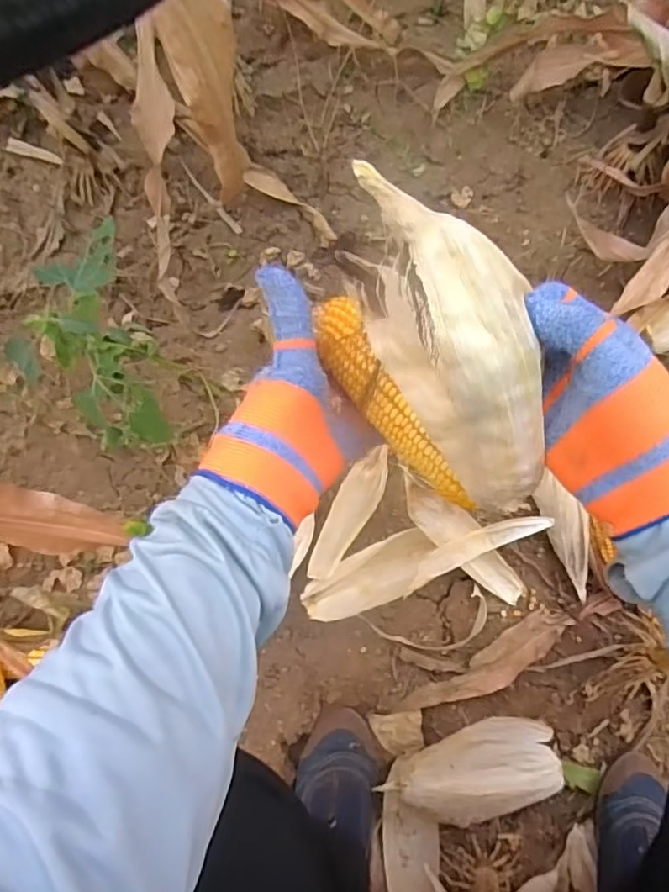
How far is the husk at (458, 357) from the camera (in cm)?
28.1
